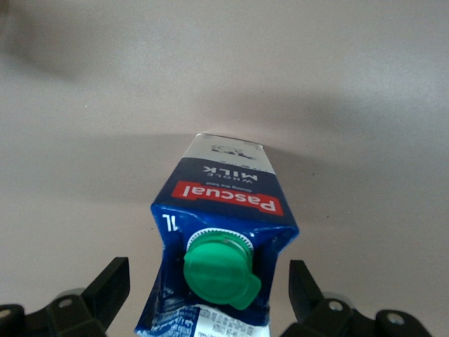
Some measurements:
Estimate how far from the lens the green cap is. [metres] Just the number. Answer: 0.117
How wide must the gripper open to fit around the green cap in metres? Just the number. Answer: 0.034
